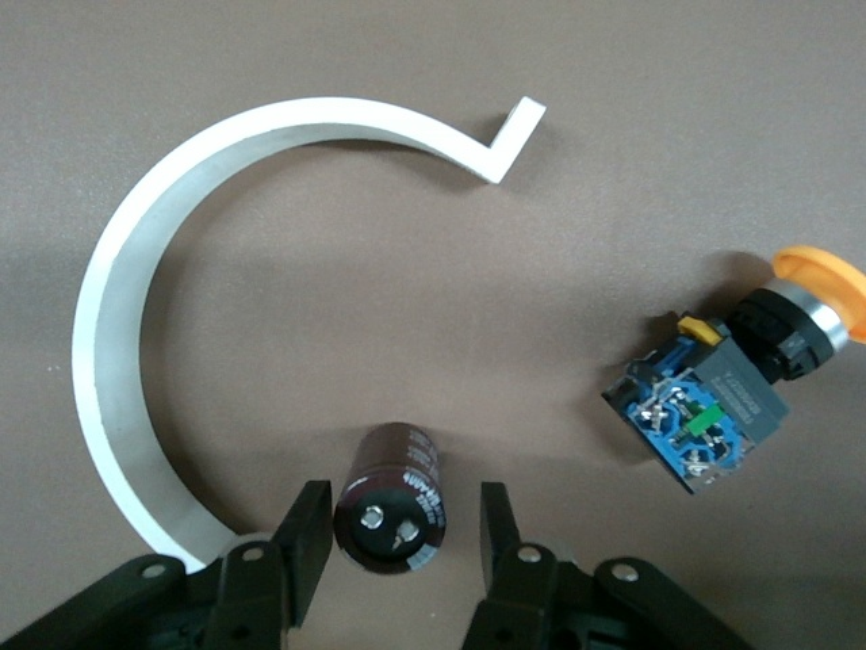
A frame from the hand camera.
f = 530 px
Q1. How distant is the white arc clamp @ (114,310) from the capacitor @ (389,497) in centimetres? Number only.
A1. 10.0

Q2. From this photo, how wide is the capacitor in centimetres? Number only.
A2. 2.7

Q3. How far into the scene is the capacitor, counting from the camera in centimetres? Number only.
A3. 13.4

